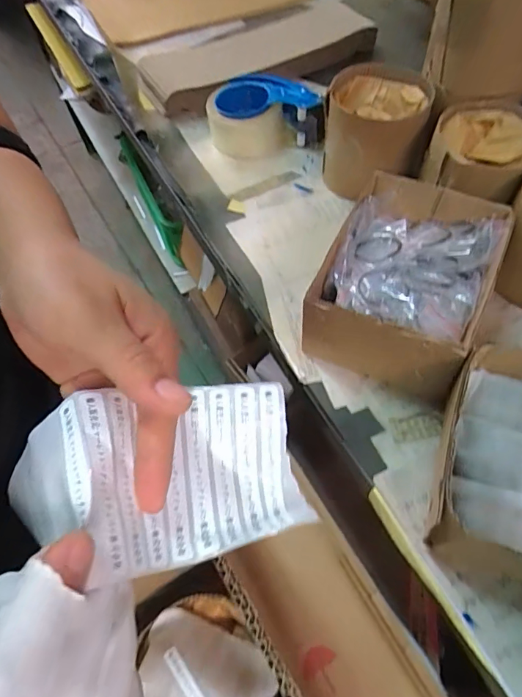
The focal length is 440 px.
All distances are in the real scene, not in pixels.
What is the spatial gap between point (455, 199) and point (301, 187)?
214mm

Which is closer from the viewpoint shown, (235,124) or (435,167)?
(435,167)

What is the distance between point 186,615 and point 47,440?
25.0 cm

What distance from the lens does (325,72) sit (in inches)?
29.06

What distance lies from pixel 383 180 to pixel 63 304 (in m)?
0.39

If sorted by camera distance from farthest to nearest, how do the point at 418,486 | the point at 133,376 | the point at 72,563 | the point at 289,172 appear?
the point at 289,172
the point at 418,486
the point at 133,376
the point at 72,563

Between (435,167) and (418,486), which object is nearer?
(418,486)

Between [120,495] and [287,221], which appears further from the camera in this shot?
[287,221]

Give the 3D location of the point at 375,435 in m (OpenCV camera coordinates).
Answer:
(0.106, 0.081, 0.412)

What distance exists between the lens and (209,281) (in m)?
0.87

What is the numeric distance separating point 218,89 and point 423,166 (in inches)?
12.59

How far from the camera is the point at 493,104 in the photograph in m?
0.51

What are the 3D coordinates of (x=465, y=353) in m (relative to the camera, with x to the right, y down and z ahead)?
(0.163, 0.004, 0.353)

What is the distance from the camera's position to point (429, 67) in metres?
0.52

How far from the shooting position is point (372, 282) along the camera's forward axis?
0.40 meters

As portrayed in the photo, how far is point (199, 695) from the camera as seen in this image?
1.066ft

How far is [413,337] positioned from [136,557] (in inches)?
10.67

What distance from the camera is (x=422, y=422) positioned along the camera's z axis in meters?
0.41

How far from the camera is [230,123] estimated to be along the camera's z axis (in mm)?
609

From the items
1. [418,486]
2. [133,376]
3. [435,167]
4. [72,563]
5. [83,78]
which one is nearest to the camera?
[72,563]

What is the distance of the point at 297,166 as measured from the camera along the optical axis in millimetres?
612

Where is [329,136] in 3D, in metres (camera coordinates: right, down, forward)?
(0.084, -0.260, 0.542)

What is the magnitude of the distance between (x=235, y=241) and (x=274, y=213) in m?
0.07
